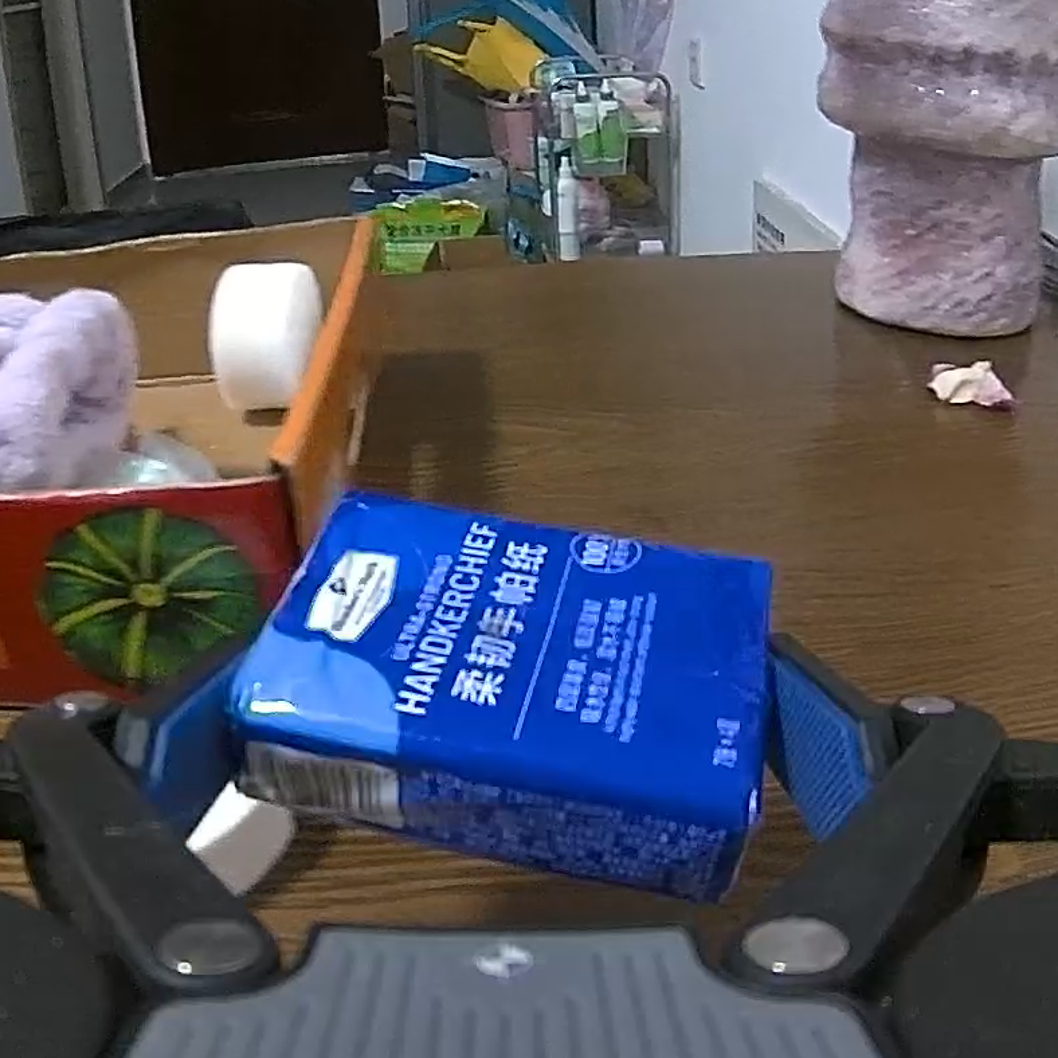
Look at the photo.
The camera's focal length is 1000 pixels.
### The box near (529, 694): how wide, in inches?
2.6 in

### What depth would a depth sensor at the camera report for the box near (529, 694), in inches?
4.8 in

